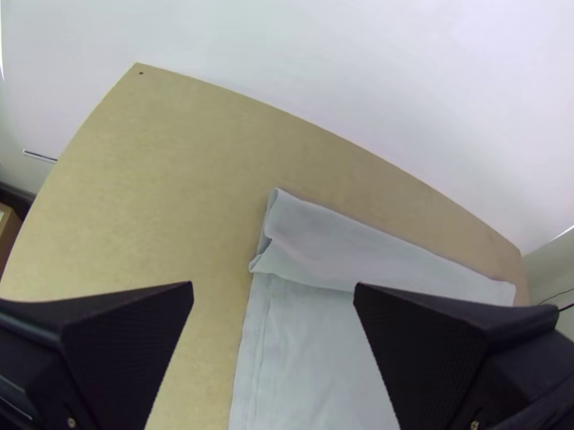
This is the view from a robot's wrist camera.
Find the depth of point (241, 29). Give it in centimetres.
approximately 32.0 centimetres
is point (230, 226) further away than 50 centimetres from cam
no
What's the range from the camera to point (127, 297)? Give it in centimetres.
approximately 6.4 centimetres
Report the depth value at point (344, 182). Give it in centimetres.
approximately 41.6 centimetres
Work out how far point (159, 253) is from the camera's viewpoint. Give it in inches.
approximately 9.9 inches
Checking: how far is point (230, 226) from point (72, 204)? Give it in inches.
approximately 7.1 inches
